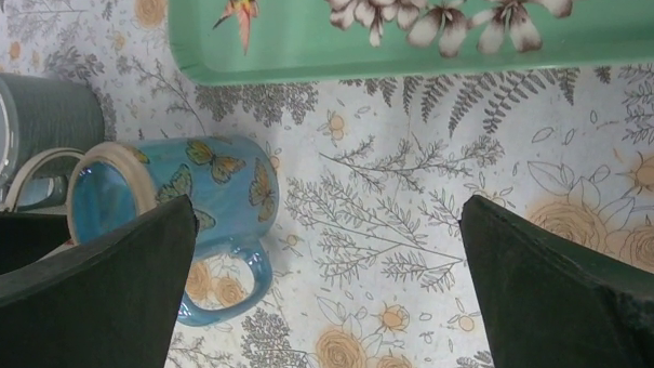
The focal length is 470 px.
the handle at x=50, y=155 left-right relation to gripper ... left
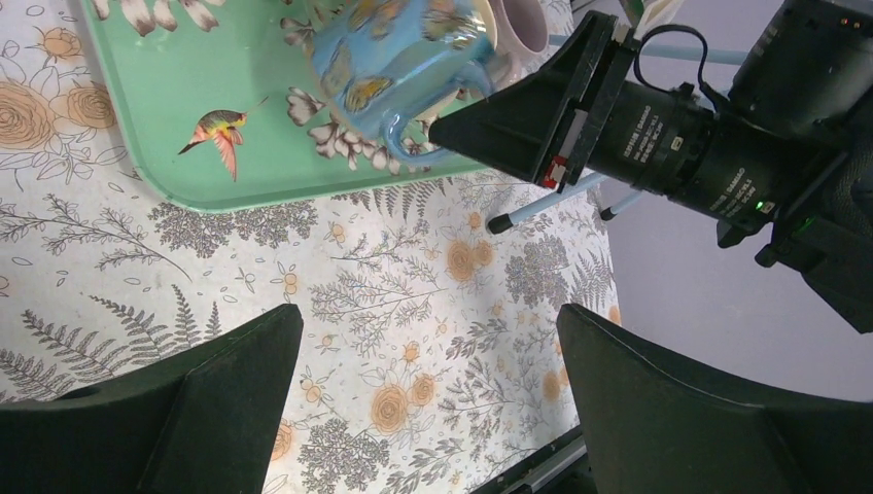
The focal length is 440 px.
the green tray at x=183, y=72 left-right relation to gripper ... left
